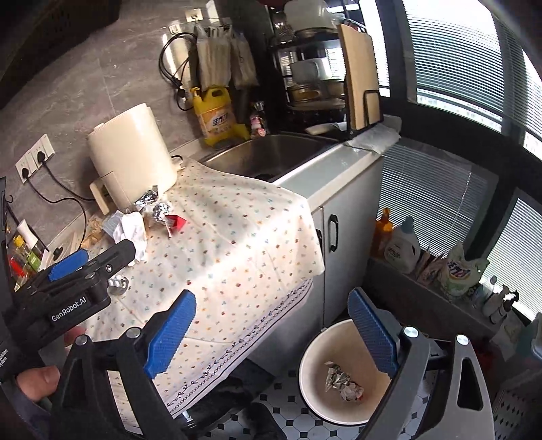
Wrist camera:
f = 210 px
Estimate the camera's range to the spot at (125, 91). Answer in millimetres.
455
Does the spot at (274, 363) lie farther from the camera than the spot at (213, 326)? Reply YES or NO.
YES.
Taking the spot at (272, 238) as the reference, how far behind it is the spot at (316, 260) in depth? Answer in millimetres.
79
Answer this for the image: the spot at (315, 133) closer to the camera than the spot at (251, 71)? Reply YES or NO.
YES.
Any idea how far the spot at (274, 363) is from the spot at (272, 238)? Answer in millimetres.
629
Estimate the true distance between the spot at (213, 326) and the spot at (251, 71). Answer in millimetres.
831
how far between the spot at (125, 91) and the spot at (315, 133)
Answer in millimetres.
653
